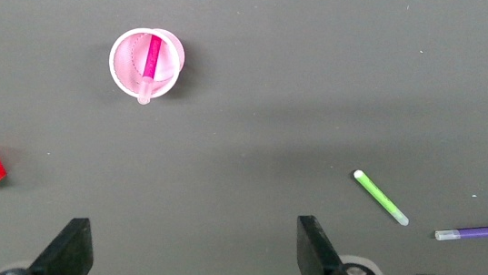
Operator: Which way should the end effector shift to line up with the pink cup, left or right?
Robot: left
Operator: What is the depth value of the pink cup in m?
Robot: 0.513m
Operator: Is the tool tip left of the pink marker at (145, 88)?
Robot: no
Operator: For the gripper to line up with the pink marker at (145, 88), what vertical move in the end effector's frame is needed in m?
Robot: 0.060m up
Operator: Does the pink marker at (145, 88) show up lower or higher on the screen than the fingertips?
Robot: higher
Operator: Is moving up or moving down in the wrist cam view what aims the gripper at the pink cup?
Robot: up
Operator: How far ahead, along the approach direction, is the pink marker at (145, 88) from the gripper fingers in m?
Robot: 0.295m
